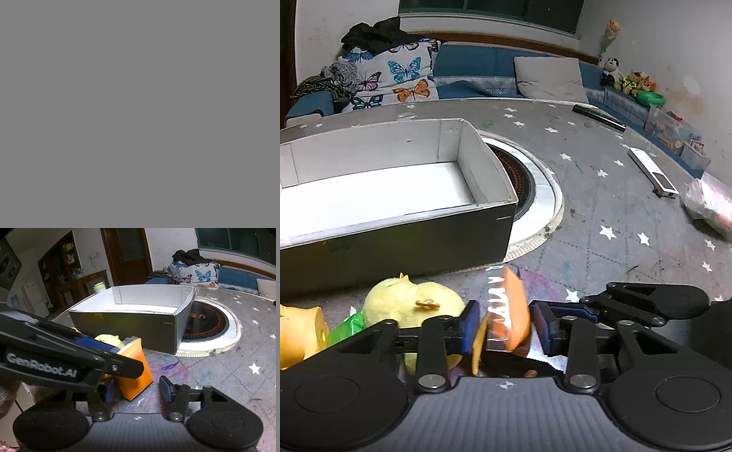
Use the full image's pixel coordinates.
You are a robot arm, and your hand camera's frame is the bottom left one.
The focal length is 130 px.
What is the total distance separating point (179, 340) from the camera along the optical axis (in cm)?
20.6

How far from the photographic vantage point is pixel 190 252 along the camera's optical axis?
125.2 cm

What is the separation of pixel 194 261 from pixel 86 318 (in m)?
1.637

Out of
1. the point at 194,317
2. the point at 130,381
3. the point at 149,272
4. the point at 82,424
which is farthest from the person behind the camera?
the point at 149,272

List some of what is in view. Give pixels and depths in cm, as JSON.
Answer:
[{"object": "round black cooktop", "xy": [207, 328], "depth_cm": 25.3}, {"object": "box", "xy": [138, 329], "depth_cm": 21.0}]

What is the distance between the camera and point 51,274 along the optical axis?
114.60 inches

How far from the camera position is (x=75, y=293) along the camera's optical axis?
318.0 centimetres

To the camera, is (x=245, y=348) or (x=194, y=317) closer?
(x=245, y=348)

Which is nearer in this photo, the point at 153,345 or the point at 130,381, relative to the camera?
the point at 130,381

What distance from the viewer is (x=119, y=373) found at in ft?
0.349

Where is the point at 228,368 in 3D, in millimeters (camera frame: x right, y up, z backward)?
(139, -32, -158)

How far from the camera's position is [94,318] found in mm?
248

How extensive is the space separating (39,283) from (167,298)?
4764 mm

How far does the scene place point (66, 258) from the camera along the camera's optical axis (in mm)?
2345

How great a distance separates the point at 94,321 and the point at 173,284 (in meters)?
1.457

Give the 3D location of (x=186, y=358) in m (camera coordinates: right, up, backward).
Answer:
(0.077, -0.018, -0.193)

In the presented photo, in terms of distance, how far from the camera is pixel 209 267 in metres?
1.165

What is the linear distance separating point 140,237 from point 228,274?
1598mm
